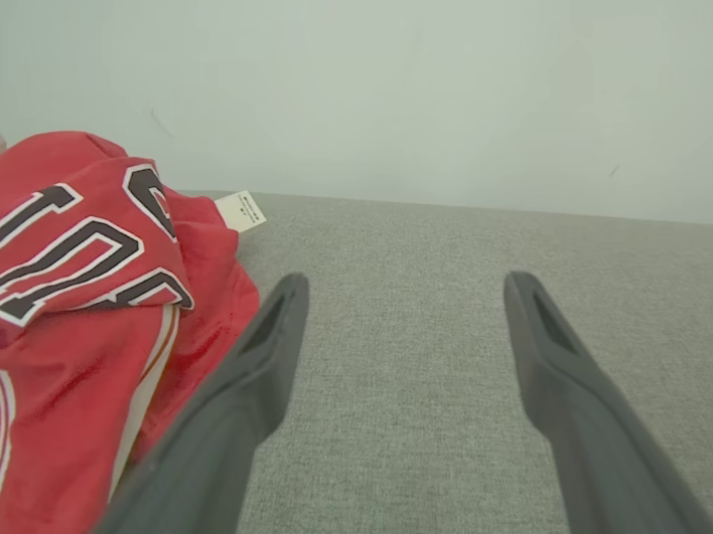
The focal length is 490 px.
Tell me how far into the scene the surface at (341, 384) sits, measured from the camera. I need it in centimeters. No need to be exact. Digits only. 26
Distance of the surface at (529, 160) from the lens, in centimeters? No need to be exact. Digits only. 62
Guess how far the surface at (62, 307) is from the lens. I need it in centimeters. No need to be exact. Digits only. 19
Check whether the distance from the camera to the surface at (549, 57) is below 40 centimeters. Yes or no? No
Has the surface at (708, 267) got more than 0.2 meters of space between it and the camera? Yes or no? Yes
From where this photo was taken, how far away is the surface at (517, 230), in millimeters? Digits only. 413
